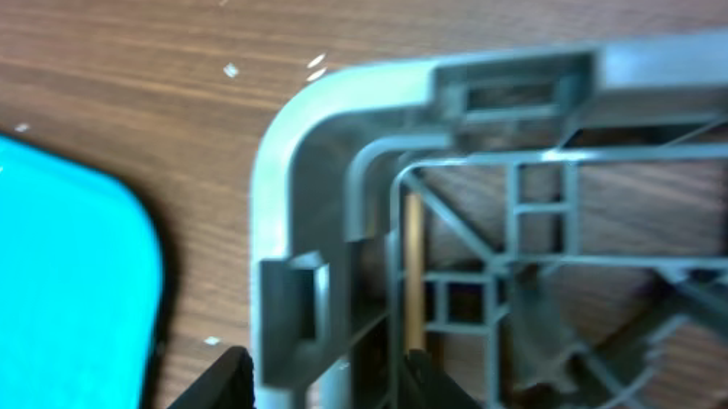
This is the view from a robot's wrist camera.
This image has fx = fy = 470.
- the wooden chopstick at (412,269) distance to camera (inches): 7.5
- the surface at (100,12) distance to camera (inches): 9.4
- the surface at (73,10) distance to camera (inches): 9.6
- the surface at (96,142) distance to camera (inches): 9.5
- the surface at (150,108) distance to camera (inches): 9.1
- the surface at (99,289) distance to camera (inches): 9.5
